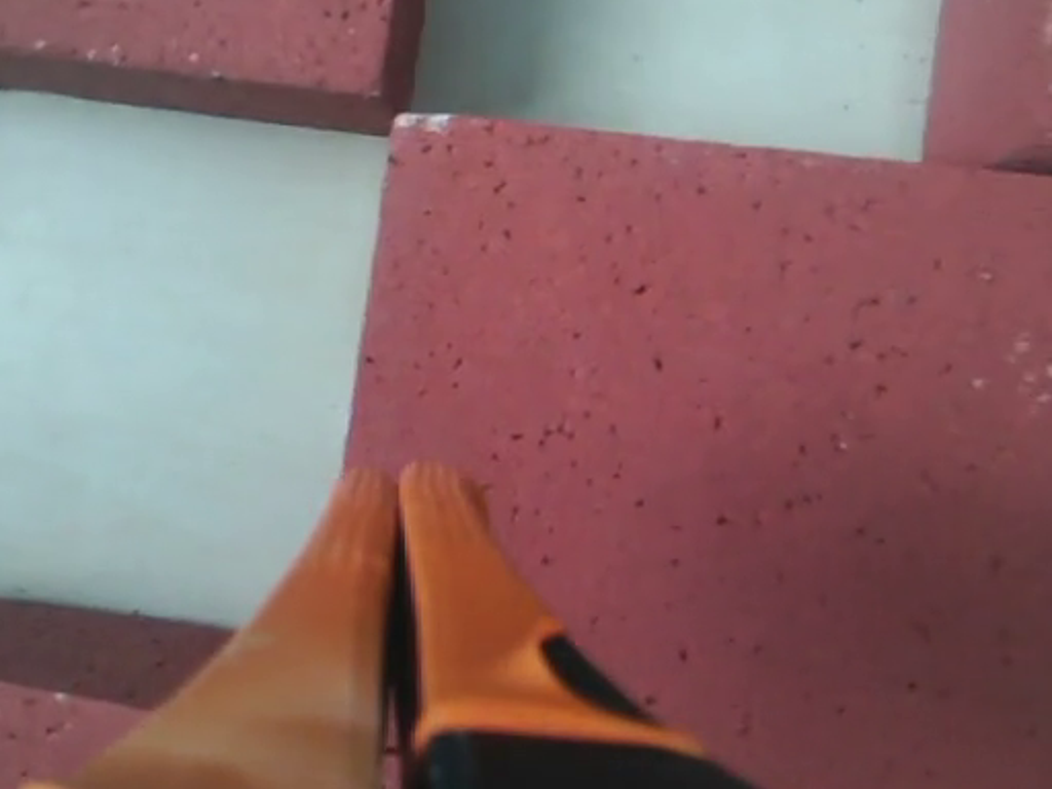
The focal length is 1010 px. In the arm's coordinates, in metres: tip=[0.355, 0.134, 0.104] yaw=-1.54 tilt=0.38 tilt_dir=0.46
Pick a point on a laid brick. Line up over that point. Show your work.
Laid brick: pixel (750, 389)
Spot straight below the gripper: (460, 436)
Offset right in the picture ~ 0.053 m
Offset up in the picture ~ 0.010 m
Picture right, in the arm's axes = (cos(yaw), sin(yaw)) = (cos(-1.54), sin(-1.54)) = (0.031, -1.000)
Picture up, in the arm's axes = (-sin(yaw), cos(yaw)) = (1.000, 0.031)
Move = offset right * picture right + offset up * picture up = 0.053 * (0.031, -1.000) + 0.010 * (1.000, 0.031) = (0.012, -0.053) m
Target = tip + move = (0.355, 0.134) + (0.012, -0.053) = (0.367, 0.081) m
Length of the move = sqrt(0.012**2 + (-0.053)**2) = 0.054 m
Lined up already (within 0.02 m)? 0.054 >= 0.02, so no
